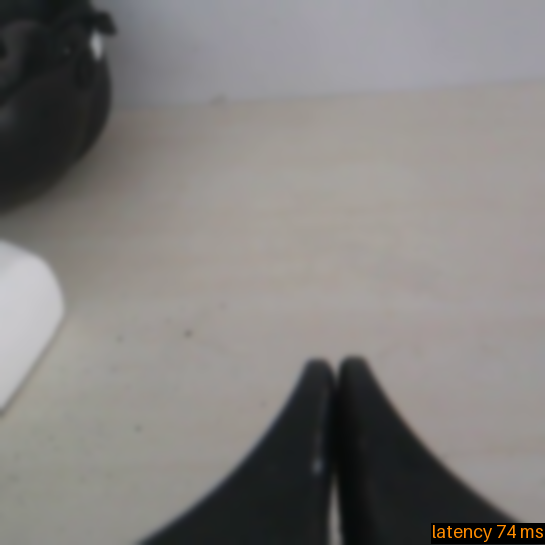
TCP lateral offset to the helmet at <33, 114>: Left by 228 millimeters
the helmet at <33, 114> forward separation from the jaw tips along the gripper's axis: 342 millimeters
